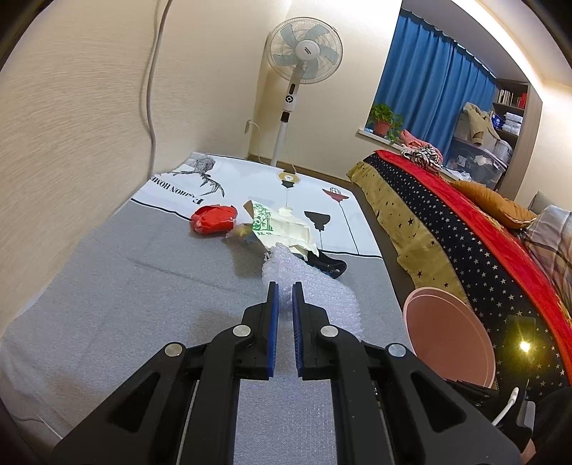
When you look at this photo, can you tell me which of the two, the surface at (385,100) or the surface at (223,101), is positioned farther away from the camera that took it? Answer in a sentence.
Comparing how far the surface at (385,100) and the surface at (223,101) are from the camera, the farther is the surface at (385,100).
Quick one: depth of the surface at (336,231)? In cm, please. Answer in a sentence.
The range from the camera to the surface at (336,231) is 42.3 centimeters.
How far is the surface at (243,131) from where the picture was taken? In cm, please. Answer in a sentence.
The distance from the camera to the surface at (243,131) is 117.5 centimeters.
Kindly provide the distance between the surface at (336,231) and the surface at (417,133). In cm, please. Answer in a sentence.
The vector from the surface at (336,231) to the surface at (417,133) has a length of 225.5 centimeters.
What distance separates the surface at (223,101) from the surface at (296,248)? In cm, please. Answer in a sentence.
The distance separating the surface at (223,101) and the surface at (296,248) is roughly 66.3 centimeters.
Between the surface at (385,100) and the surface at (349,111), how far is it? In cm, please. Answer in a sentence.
In the real scene, the surface at (349,111) and the surface at (385,100) are separated by 83.7 centimeters, point to point.
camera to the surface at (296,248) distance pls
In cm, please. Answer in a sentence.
The distance between the lens and the surface at (296,248) is 28.1 centimeters.
